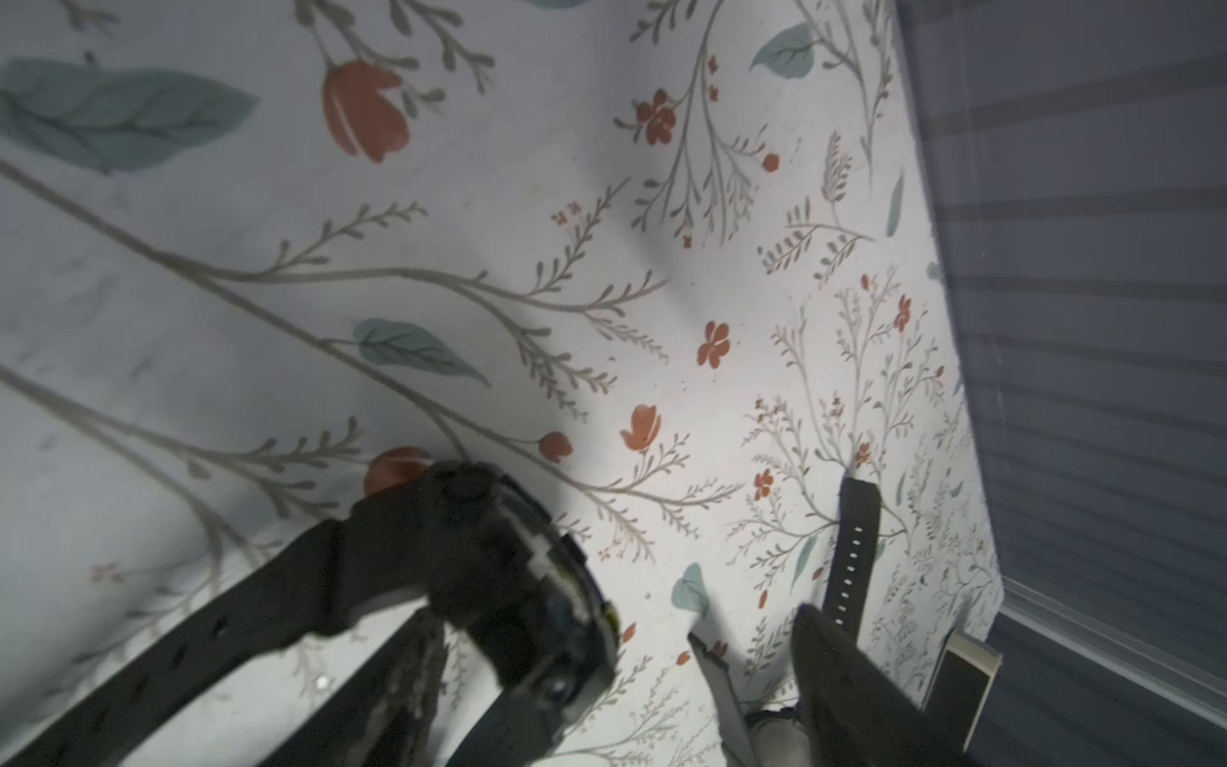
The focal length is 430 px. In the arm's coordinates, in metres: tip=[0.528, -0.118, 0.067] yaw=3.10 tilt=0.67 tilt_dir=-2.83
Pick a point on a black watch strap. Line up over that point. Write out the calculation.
Black watch strap: at (858, 493)
Going straight down, the gripper lands at: (527, 533)
Error right in the image: about 0.182 m
Error up in the image: about -0.038 m, after correcting for the viewing angle (in raw pixels, the point is above the landing spot)
Image right, in the arm's axes = (cos(yaw), sin(yaw)) = (cos(3.10), sin(3.10)) = (-0.999, 0.042)
Image up, in the arm's axes = (-sin(yaw), cos(yaw)) = (-0.042, -0.999)
Move = error right * image right + error up * image up = 0.182 * (-0.999, 0.042) + (-0.038) * (-0.042, -0.999) = (-0.180, 0.046) m
New position = tip + move = (0.528, -0.118) + (-0.180, 0.046) = (0.348, -0.072) m
Distance to move = sqrt((-0.180)^2 + 0.046^2) = 0.186 m
Lined up before the move (within 0.02 m)? 0.186 >= 0.02, so no
